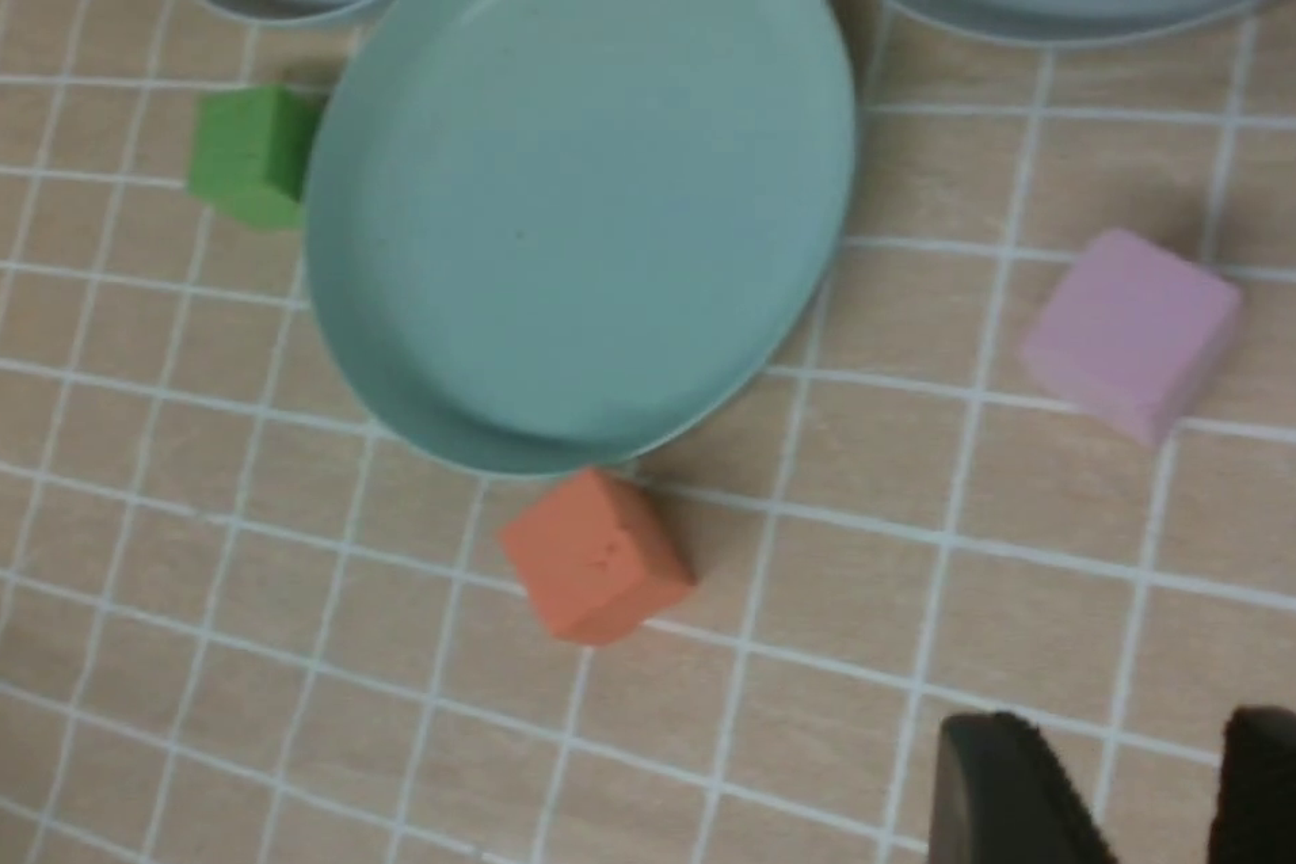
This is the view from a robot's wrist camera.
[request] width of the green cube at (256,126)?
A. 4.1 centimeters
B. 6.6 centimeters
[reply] A.
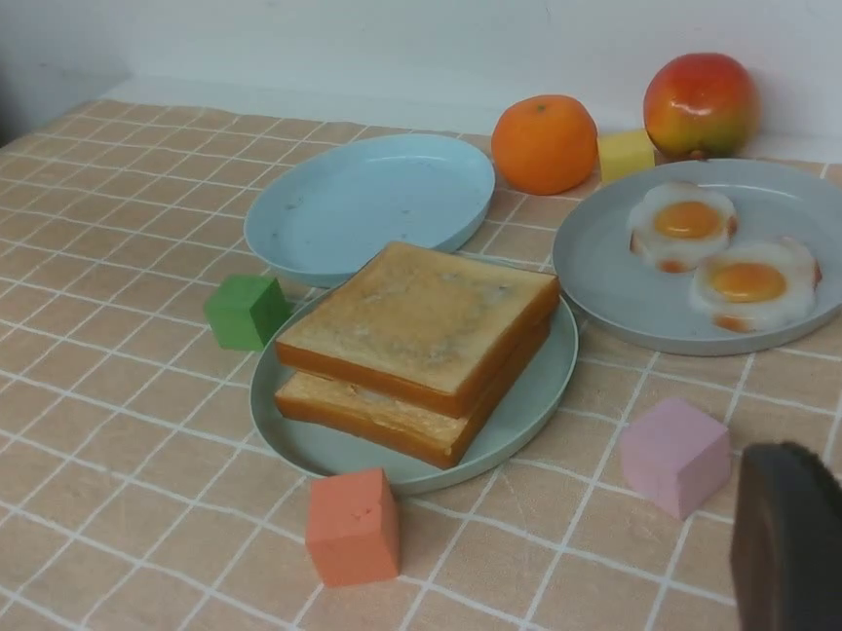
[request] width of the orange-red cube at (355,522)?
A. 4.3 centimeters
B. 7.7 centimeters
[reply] A.
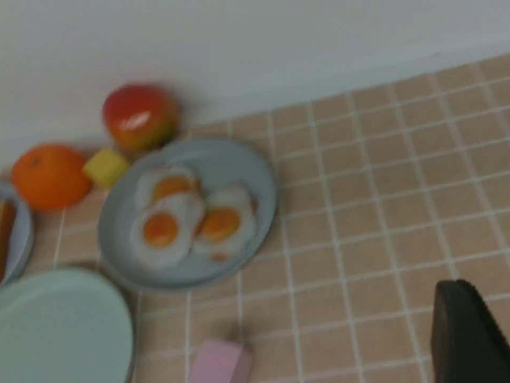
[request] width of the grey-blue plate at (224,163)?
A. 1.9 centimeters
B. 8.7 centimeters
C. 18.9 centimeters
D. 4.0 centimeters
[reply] C.
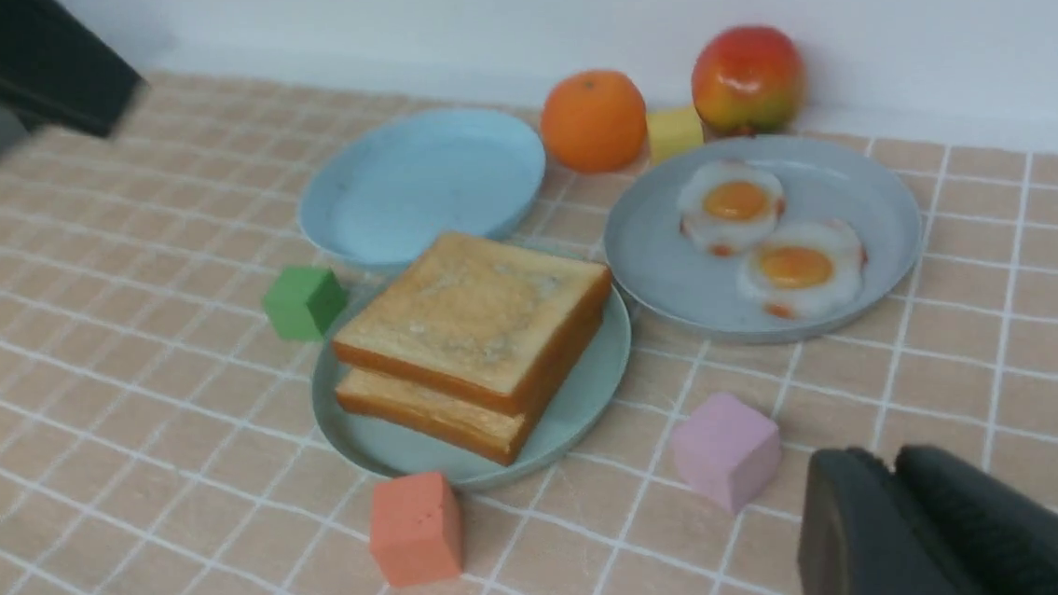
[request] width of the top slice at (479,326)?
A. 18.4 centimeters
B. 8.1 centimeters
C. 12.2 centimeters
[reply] C.
